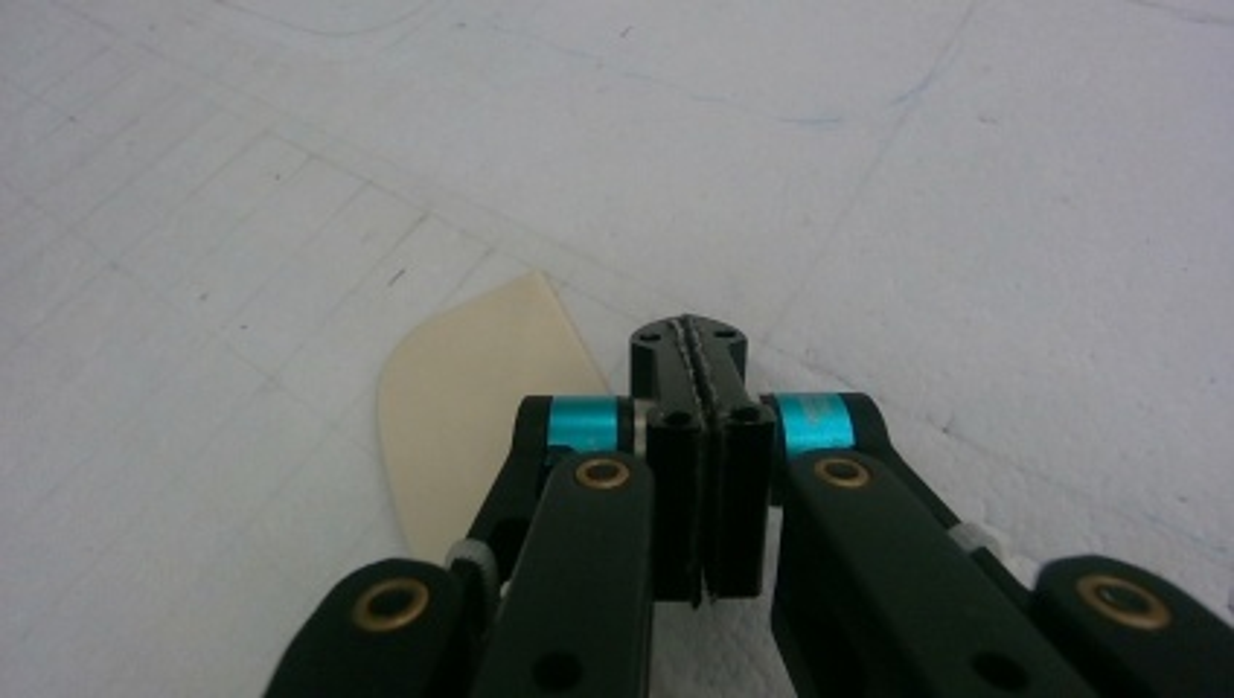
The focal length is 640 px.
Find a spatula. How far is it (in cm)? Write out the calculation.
Position in the image: (475, 399)
Endpoints: (387, 481), (562, 307)
Span in the image = √((562 − 387)² + (481 − 307)²) = 247 px
True span ≈ 4.4 cm
Distance = focal length × true span ÷ span in the image = 640 × 4.4 ÷ 247 = 11.4 cm
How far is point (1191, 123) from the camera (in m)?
0.123
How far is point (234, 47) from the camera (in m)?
0.176
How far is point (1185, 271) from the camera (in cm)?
10.8
